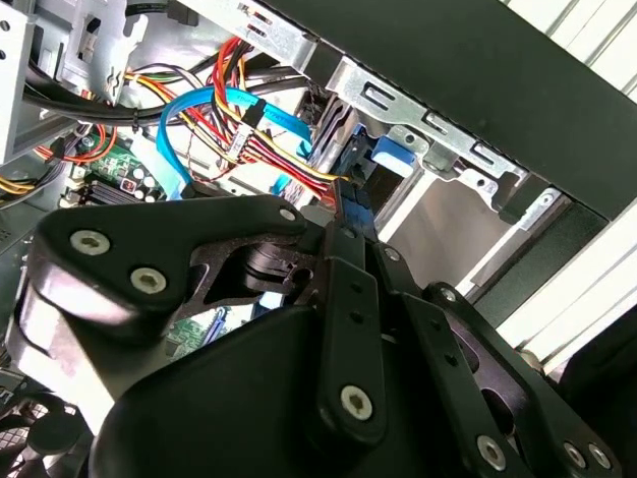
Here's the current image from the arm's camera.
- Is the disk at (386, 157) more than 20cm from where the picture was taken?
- No.
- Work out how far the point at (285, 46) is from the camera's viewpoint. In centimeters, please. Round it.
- I'd say 13cm.
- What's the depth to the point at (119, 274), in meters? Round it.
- Roughly 0.07m.
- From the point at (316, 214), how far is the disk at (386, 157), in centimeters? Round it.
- About 4cm apart.
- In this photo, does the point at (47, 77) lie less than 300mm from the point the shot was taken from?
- Yes.
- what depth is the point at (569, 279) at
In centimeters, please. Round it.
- Approximately 39cm.
